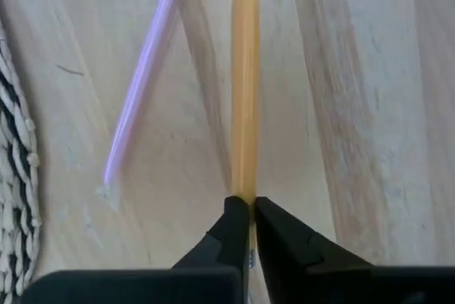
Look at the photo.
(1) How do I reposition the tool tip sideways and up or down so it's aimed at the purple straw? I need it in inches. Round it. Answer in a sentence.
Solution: Correction is 1 inch to the left and 3 inches up.
